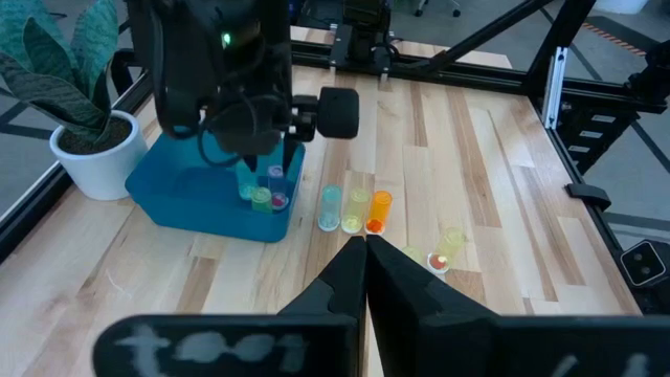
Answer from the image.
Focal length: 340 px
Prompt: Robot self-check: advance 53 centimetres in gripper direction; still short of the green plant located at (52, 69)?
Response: No

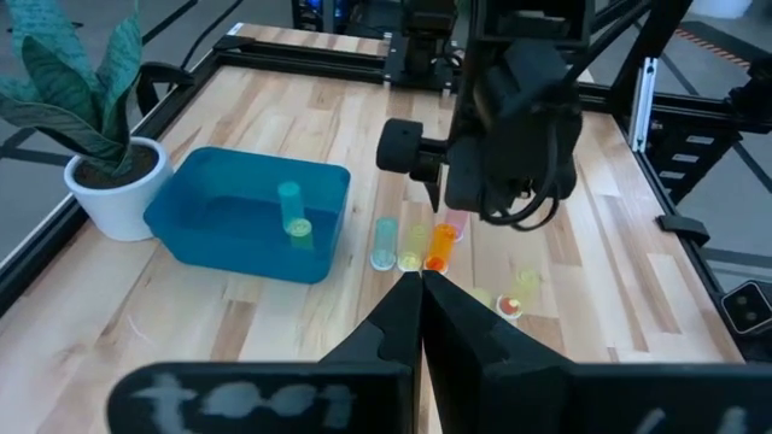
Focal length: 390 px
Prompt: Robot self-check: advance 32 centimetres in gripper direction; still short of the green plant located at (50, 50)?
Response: No

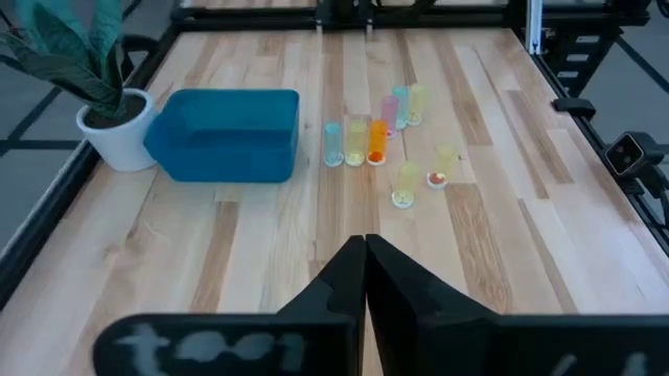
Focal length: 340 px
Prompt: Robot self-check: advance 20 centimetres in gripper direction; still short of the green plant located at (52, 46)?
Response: Yes

